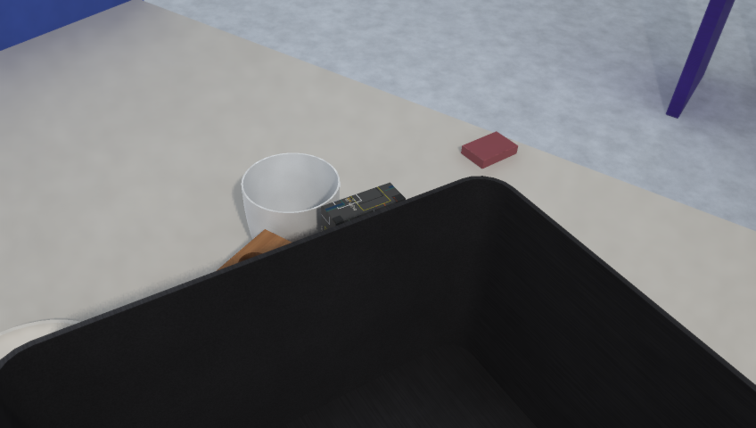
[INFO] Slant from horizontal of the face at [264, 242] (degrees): 0°
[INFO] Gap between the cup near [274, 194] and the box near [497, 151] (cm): 18.2 cm
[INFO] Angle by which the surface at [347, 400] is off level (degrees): 0°
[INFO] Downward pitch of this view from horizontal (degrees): 41°
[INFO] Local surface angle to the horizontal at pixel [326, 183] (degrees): 88°
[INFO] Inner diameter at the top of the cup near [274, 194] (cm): 7.9 cm
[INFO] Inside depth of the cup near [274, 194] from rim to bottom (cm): 6.4 cm
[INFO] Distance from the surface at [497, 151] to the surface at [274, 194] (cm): 24.8 cm
